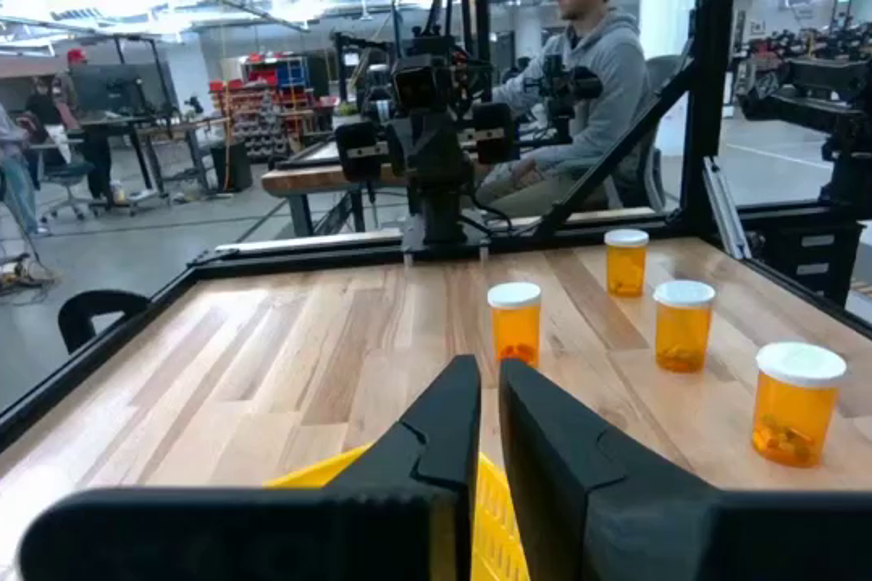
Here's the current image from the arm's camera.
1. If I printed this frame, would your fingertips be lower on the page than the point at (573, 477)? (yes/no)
No
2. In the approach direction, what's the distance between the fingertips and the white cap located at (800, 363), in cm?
18.7cm
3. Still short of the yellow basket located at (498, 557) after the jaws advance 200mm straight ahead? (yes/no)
No
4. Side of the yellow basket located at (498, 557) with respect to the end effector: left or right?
Right
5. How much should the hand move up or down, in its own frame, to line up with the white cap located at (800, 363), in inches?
Down 3.6in
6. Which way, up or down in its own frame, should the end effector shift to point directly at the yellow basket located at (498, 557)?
Down
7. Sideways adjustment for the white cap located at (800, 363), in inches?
Right 8.1in
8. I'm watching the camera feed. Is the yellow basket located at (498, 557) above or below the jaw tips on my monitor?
Below
